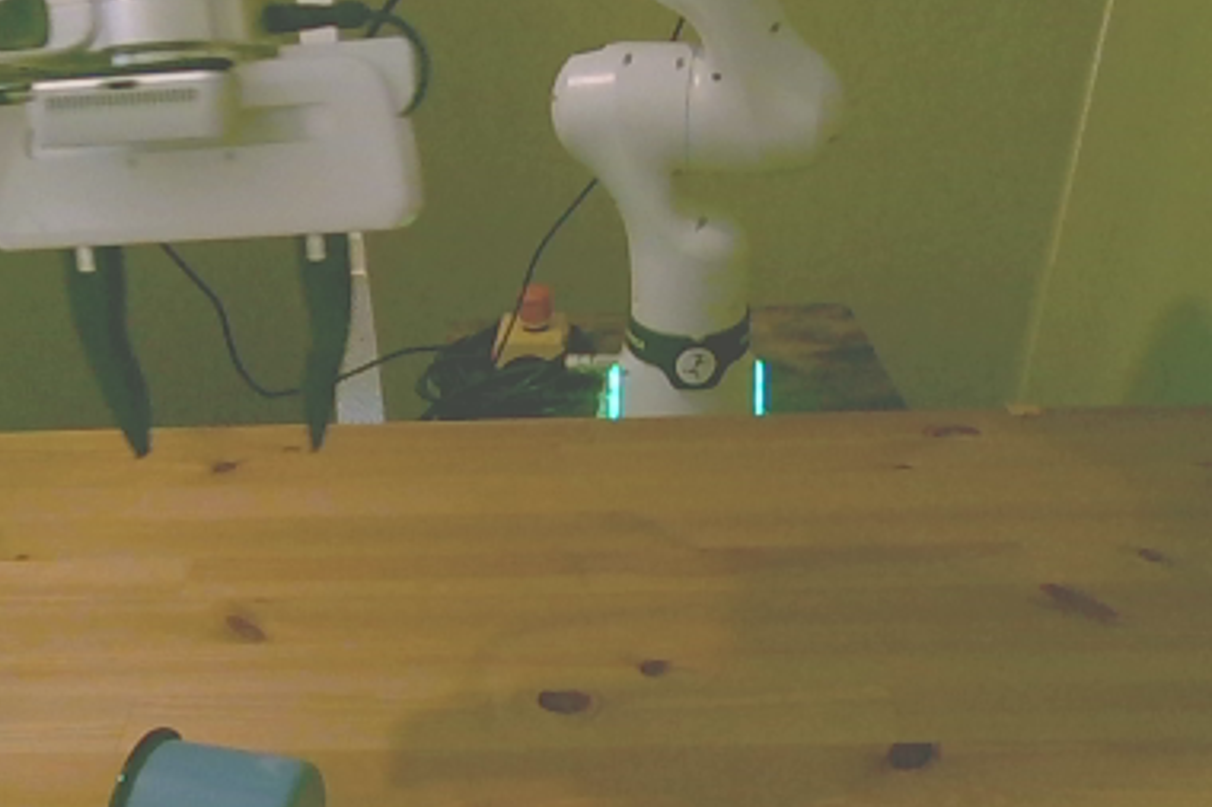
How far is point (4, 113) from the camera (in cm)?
55.0
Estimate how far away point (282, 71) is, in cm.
53.1
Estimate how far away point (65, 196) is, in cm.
55.9
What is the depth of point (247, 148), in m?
0.54
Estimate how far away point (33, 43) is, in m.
0.53
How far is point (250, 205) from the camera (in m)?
0.55
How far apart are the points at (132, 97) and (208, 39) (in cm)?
5.0
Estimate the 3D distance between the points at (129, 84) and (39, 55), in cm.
3.9
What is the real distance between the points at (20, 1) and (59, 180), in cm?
7.4
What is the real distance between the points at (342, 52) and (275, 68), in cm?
3.0
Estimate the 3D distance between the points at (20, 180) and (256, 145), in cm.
11.2
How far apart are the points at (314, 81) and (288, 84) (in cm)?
1.1
